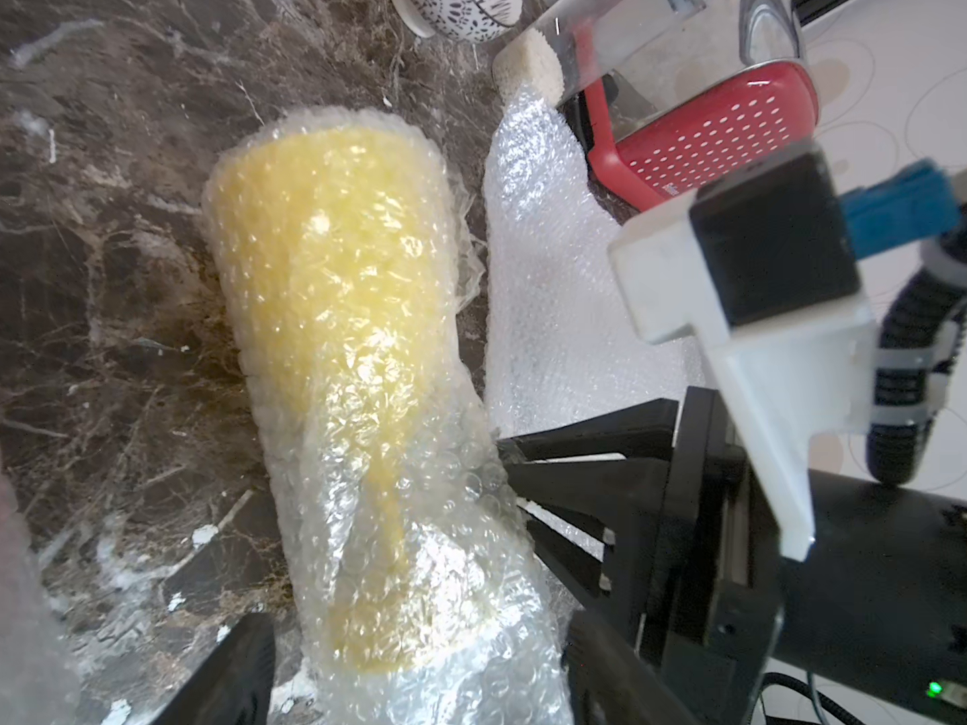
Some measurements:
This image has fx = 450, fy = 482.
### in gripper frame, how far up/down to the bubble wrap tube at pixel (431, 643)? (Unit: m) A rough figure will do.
0.05 down

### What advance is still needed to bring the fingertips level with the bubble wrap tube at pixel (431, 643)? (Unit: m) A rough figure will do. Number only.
0.03

